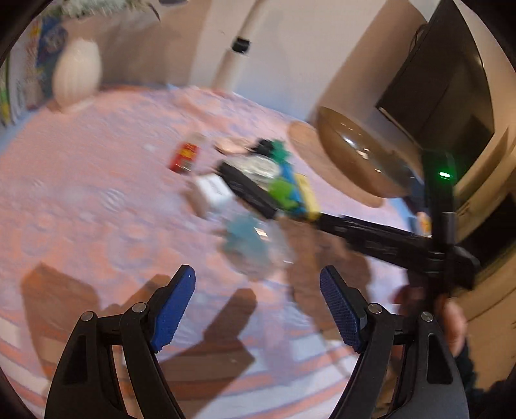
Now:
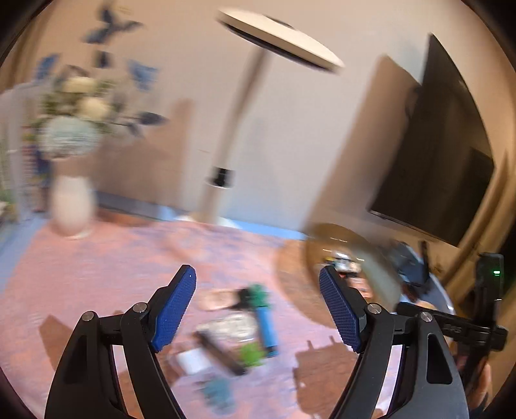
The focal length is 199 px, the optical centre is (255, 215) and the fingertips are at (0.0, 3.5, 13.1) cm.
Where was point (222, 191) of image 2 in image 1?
[239, 59]
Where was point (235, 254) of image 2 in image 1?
[249, 114]
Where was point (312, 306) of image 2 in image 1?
[329, 174]
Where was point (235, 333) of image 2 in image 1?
[257, 170]
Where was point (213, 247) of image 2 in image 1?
[228, 106]
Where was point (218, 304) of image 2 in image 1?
[236, 149]
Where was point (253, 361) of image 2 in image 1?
[281, 204]
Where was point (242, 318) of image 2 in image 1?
[264, 160]
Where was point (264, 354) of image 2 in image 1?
[293, 204]
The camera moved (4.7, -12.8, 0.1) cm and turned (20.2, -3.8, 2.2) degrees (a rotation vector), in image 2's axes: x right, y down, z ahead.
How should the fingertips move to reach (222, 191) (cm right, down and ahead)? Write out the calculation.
In image 1: (239, 59)
Lens distortion: too large to triangulate
Depth: about 36.1 cm
Right of the camera: about -6.2 cm
Down from the camera: about -4.3 cm
Offset = (right, down, depth) - fingertips = (-6.2, -4.3, 36.1) - (0.0, 3.5, 13.1) = (-6.2, -7.8, 23.0) cm
Between the fingers? no
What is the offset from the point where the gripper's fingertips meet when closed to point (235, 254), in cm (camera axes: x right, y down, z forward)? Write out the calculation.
In image 1: (249, 114)
Lens distortion: too large to triangulate
Depth: about 36.4 cm
Right of the camera: about -3.8 cm
Down from the camera: about 7.2 cm
Offset = (right, down, depth) - fingertips = (-3.8, 7.2, 36.4) - (0.0, 3.5, 13.1) = (-3.8, 3.7, 23.3) cm
Between the fingers? no
